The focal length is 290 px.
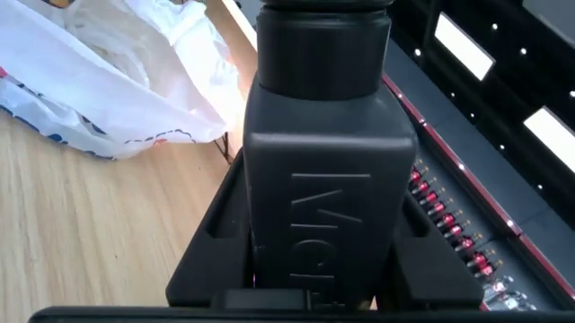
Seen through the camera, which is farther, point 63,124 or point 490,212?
point 490,212

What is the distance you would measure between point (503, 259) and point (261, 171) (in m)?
2.027

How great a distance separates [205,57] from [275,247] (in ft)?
0.934

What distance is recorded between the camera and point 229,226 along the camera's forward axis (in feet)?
0.274

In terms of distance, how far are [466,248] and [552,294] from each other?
1.592 ft

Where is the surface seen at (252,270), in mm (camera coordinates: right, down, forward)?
(-9, 29, 78)

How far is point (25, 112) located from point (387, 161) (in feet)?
0.792

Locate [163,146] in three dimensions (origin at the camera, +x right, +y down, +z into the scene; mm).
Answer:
(-148, -20, 353)

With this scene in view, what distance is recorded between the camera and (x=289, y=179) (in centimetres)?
6.2

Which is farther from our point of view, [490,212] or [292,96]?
[490,212]

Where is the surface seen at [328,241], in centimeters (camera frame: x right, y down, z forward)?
(1.0, 1.9, 7.2)

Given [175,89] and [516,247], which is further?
[516,247]

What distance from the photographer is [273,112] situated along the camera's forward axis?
0.210 ft

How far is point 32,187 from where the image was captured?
178 mm

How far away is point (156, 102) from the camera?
0.813 ft

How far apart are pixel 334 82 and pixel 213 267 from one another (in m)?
0.052

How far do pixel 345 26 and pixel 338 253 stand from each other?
0.053 metres

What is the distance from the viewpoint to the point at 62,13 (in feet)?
0.893

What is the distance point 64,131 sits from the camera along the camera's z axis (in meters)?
0.213

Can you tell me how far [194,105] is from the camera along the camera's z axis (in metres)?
0.303

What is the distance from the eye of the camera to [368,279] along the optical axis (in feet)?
0.261

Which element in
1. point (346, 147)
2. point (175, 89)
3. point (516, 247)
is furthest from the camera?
point (516, 247)

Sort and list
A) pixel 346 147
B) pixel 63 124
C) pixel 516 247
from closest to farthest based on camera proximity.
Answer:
pixel 346 147 → pixel 63 124 → pixel 516 247
